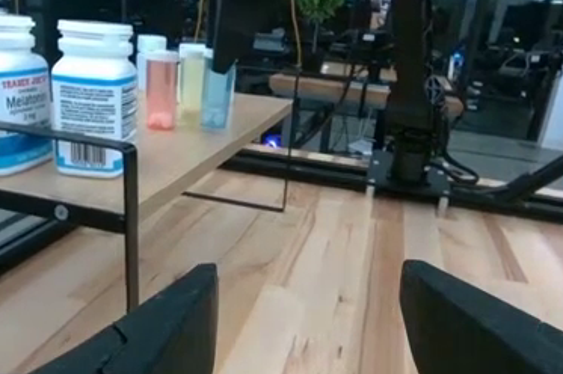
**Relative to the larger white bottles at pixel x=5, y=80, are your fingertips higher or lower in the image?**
Lower

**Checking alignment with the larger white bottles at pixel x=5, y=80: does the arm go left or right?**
Left

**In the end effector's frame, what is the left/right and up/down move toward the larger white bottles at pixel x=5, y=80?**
0.145 m to the left / 0.027 m up

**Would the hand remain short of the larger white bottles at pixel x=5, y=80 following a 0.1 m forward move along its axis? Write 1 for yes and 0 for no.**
1

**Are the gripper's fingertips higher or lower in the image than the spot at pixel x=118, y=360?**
Higher

